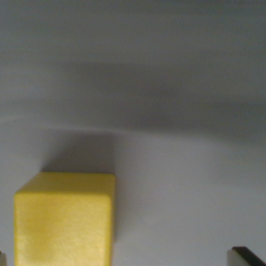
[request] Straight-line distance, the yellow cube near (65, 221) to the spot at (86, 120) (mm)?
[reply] ~65 mm
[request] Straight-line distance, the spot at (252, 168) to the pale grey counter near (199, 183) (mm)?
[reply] ~31 mm
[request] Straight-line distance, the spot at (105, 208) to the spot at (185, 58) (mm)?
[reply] ~96 mm
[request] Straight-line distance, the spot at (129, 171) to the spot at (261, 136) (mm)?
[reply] ~77 mm
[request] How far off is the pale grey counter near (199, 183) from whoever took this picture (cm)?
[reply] ~19.9 cm
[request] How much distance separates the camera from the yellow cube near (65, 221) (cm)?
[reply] ~15.1 cm
